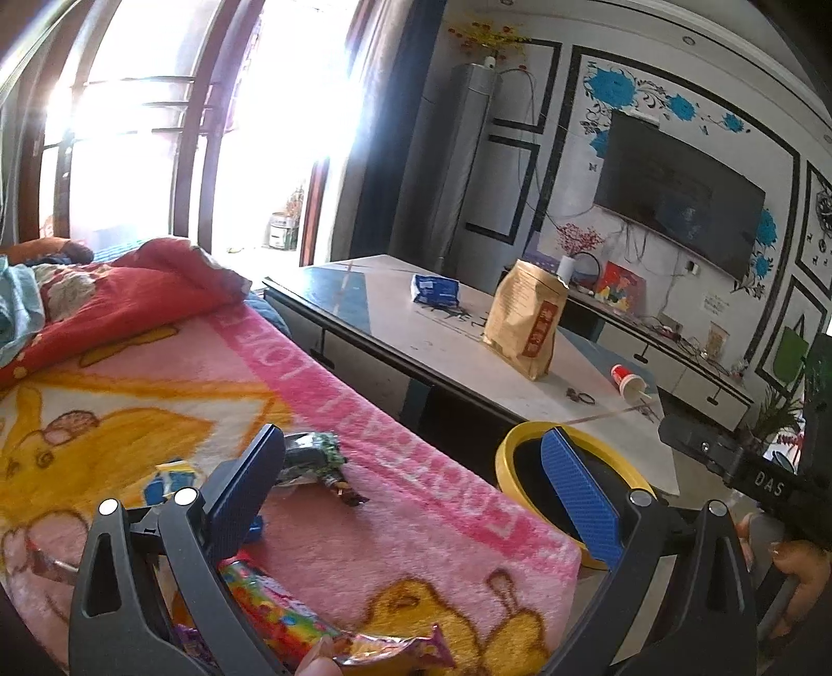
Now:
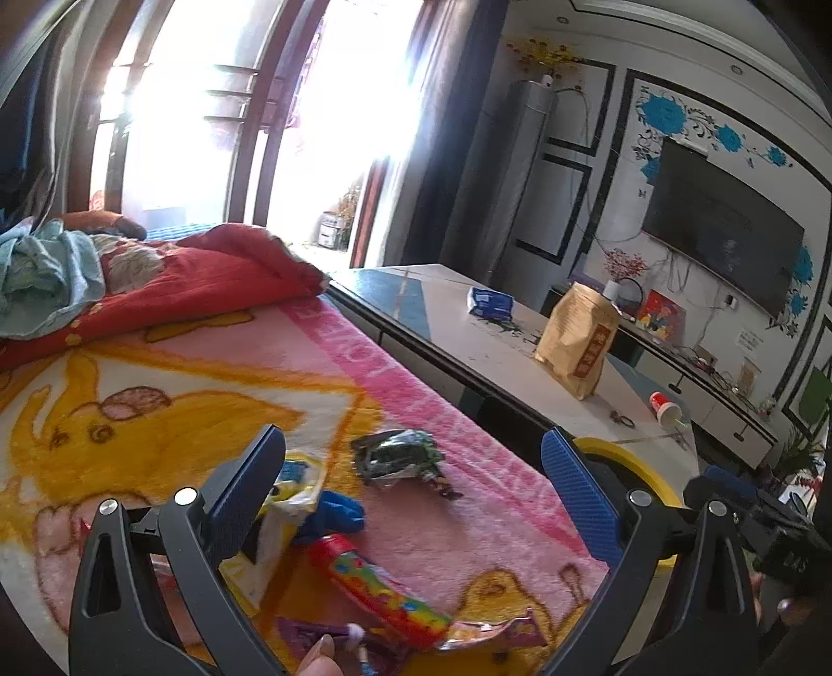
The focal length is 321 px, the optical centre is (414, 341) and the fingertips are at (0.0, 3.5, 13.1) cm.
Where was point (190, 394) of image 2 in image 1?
[115, 413]
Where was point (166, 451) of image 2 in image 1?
[94, 470]
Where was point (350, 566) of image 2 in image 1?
[237, 576]
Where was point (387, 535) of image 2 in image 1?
[289, 544]
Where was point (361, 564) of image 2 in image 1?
[247, 575]
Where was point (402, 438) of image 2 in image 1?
[302, 442]
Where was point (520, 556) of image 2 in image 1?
[438, 564]
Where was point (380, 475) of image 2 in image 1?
[279, 481]
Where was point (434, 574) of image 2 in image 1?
[338, 585]
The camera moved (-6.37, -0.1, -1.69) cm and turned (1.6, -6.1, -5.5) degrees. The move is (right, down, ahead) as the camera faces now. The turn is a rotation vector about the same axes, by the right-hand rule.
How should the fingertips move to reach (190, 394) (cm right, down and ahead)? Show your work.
In image 1: (115, 413)
Lens distortion: too large to triangulate
Depth by eye ≈ 25.5 cm
Right of the camera ≈ -22.1 cm
Down from the camera ≈ 5.2 cm
Offset = (right, down, depth) - fingertips = (-22.1, 5.2, 25.5) - (0.0, 3.5, 13.1) = (-22.1, 1.7, 12.4) cm
Between the fingers? no
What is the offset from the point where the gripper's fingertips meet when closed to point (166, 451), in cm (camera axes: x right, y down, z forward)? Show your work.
In image 1: (94, 470)
Lens distortion: too large to triangulate
Depth by eye ≈ 19.3 cm
Right of the camera ≈ -20.5 cm
Down from the camera ≈ 9.1 cm
Offset = (right, down, depth) - fingertips = (-20.5, 9.1, 19.3) - (0.0, 3.5, 13.1) = (-20.5, 5.6, 6.2) cm
Between the fingers? no
